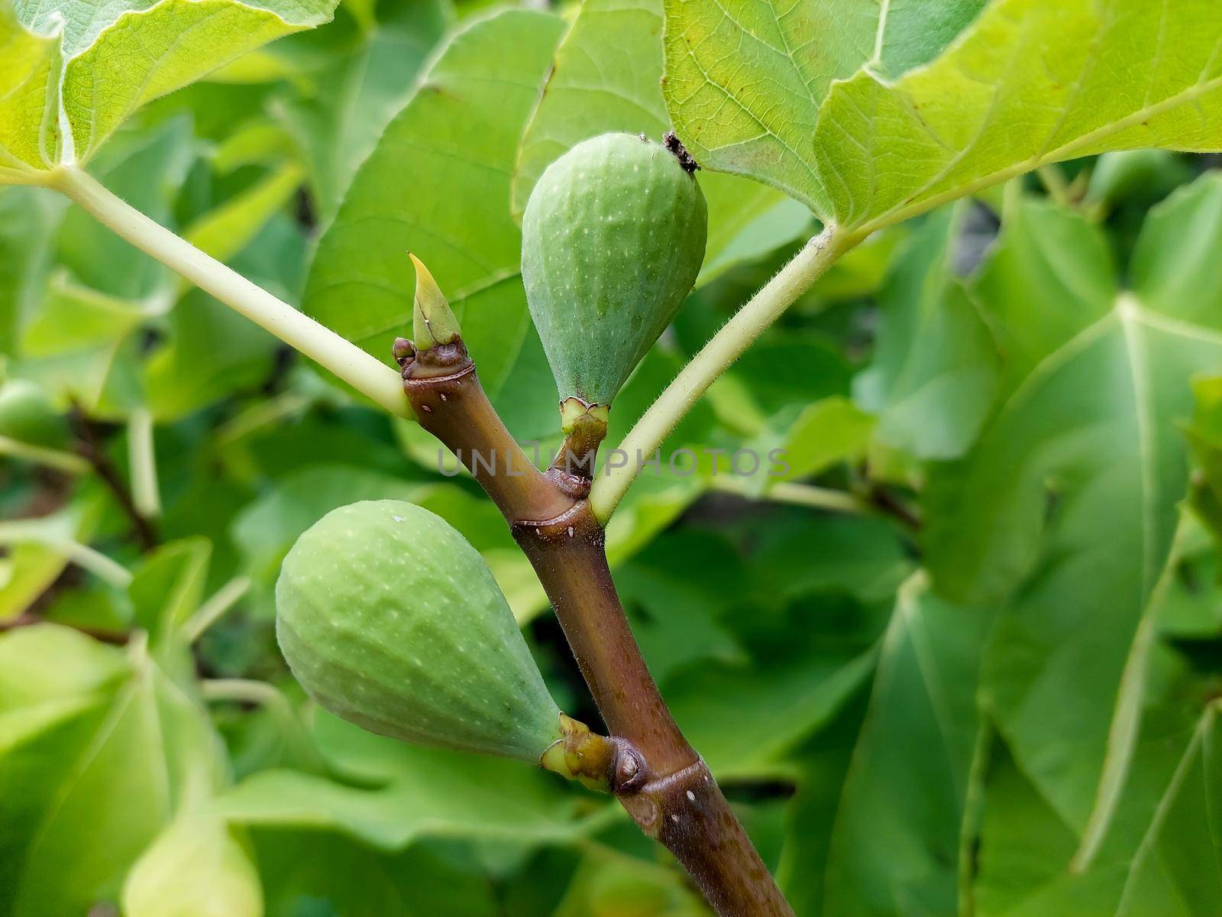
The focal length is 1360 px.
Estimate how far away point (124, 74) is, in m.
0.193
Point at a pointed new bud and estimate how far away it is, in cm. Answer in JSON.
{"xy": [431, 311], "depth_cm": 17.7}
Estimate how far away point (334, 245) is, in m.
0.251
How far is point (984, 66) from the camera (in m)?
0.166
